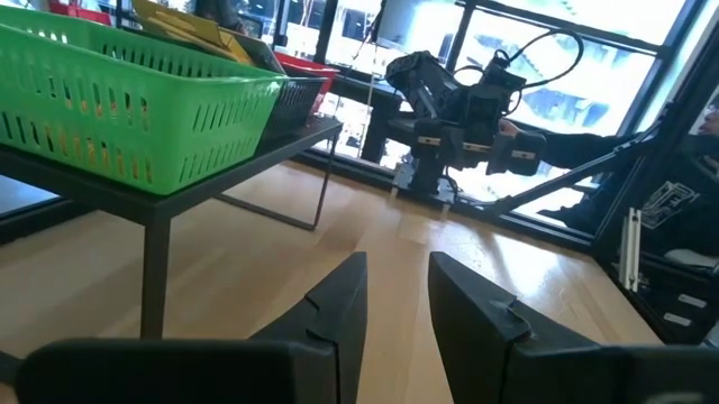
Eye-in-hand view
Question: gripper pushed 2 centimetres where it points... still short of the green basket @ (x=130, y=107)?
Answer: yes

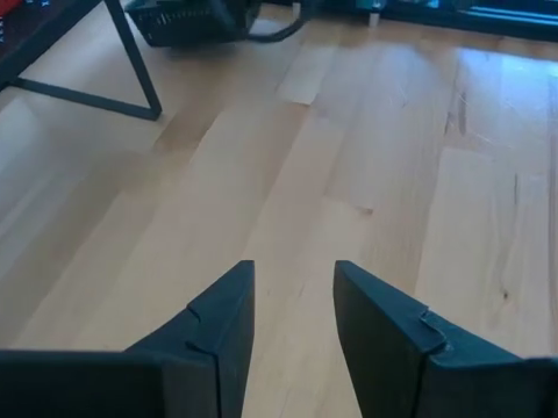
Question: gripper pushed 98 centimetres where it points... still short of the black basket @ (x=176, y=22)?
Answer: no

